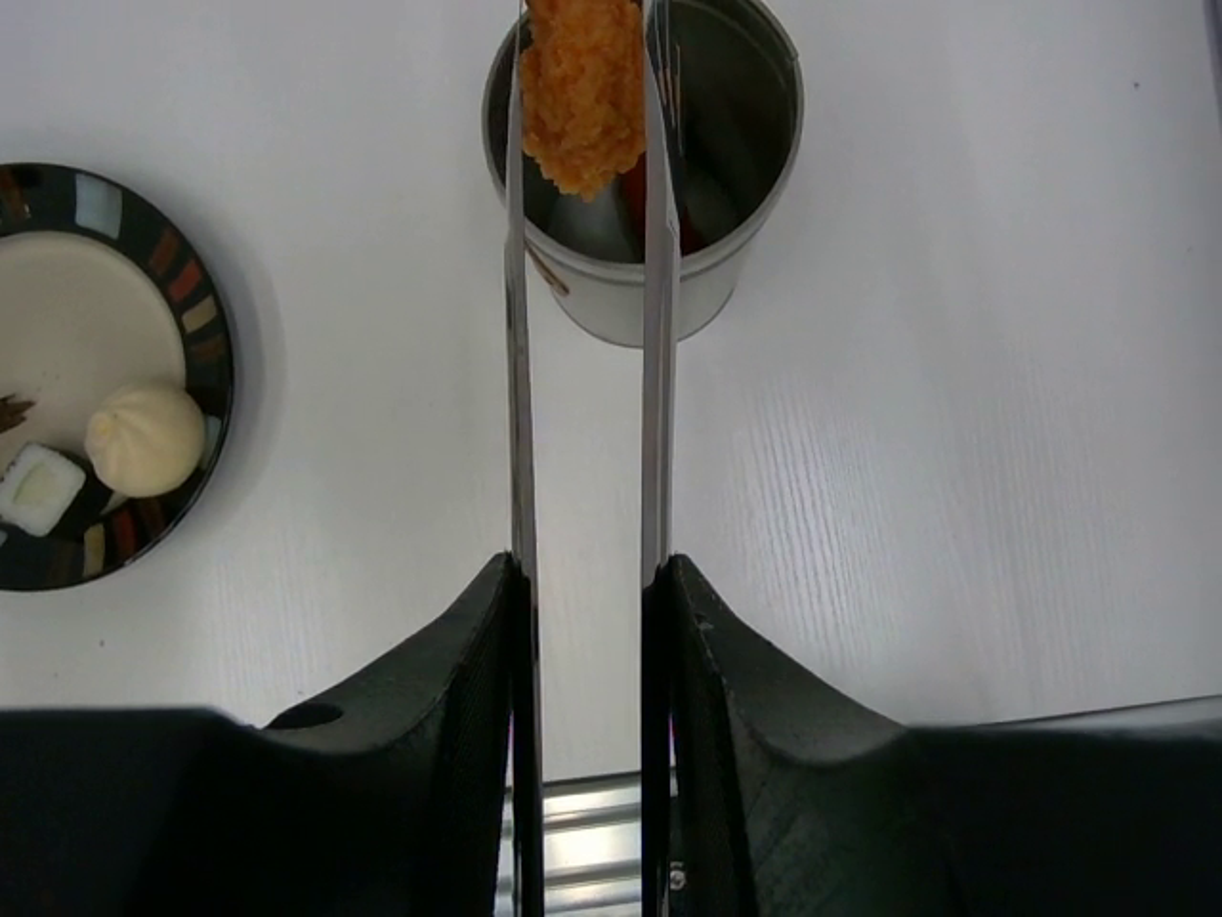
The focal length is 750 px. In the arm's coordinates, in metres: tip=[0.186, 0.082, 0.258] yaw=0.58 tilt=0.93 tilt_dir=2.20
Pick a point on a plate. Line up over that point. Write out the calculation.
Plate: pixel (111, 304)
Where the gripper would land: (628, 527)
Offset right in the picture: about -0.279 m
Offset up in the picture: about 0.116 m
Picture right, in the arm's axes = (cos(yaw), sin(yaw)) = (cos(0.58), sin(0.58)) = (0.836, 0.548)
Picture up, in the arm's axes = (-sin(yaw), cos(yaw)) = (-0.548, 0.836)
Move = offset right * picture right + offset up * picture up = -0.279 * (0.836, 0.548) + 0.116 * (-0.548, 0.836) = (-0.297, -0.056) m
Target = tip + move = (0.186, 0.082) + (-0.297, -0.056) = (-0.111, 0.026) m
Length of the move = sqrt((-0.297)^2 + (-0.056)^2) = 0.302 m
Lined up to begin with (within 0.02 m)? 0.302 >= 0.02, so no
